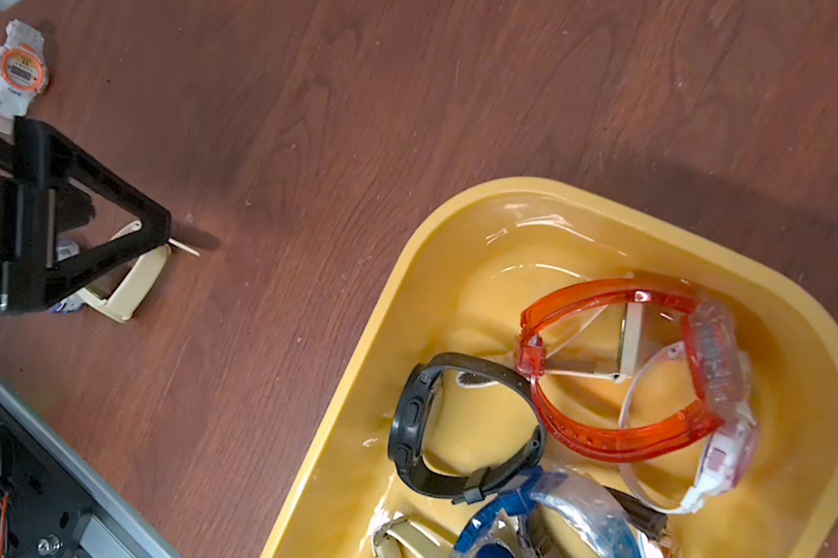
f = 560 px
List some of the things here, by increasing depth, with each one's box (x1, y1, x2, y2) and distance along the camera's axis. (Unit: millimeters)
- cream strap watch: [618, 343, 759, 515], 211 mm
- red transparent watch: [516, 276, 724, 464], 215 mm
- black wristband: [388, 353, 545, 504], 244 mm

